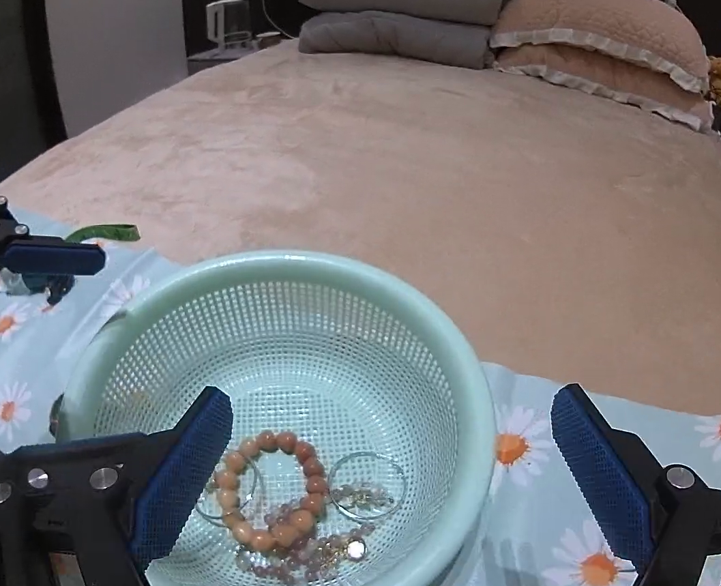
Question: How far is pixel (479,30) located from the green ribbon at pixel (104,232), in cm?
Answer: around 110.1 cm

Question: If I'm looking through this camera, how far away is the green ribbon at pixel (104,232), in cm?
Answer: around 39.3 cm

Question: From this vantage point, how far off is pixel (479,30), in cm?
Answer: around 99.7 cm

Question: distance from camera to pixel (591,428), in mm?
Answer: around 88 mm

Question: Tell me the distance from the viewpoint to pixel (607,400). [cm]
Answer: around 25.0 cm

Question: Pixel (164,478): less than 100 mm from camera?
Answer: yes

